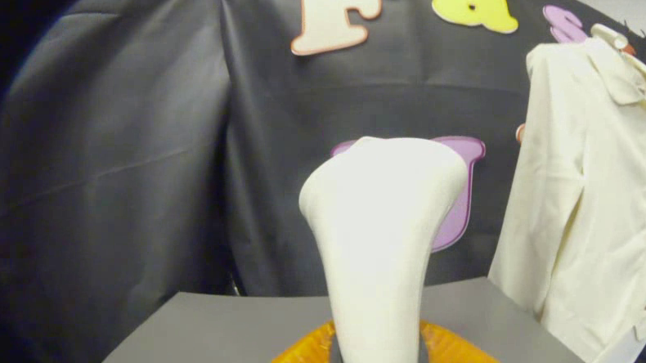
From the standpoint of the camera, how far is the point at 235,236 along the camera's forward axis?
0.567m

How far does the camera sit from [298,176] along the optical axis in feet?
1.836

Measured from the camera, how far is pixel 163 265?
440mm

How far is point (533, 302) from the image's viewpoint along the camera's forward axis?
231 millimetres

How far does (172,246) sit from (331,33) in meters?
0.588

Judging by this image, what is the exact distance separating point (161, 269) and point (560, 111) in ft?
2.274

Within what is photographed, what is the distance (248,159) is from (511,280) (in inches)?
20.50

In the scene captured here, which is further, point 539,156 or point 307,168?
point 307,168

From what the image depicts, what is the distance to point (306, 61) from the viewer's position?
1.708ft

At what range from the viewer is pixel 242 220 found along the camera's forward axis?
554mm

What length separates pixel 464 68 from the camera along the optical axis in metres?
0.475

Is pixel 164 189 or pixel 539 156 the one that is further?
pixel 164 189

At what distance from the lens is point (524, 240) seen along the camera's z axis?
26.4cm

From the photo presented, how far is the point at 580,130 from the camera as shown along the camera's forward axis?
0.598 ft

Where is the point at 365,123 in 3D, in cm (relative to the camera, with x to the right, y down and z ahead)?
(8.2, -13.6, 52.5)

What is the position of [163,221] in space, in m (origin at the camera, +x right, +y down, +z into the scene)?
(-0.312, 0.075, 0.446)

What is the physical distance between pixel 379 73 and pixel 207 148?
0.374 meters

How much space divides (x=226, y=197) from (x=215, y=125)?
0.172 meters

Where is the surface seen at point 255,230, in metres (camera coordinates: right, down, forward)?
(-0.145, 0.114, 0.546)

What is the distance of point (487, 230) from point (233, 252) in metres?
0.601

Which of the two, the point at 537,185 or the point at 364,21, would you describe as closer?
the point at 537,185
